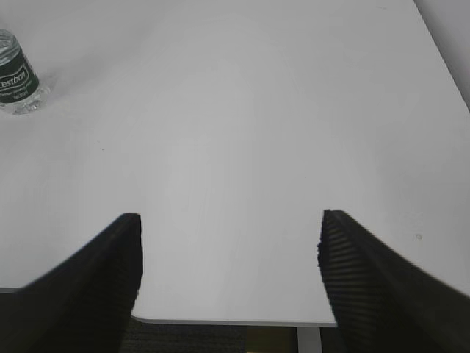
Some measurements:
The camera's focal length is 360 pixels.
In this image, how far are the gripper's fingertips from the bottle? The bottle sits 43.0 cm from the gripper's fingertips.
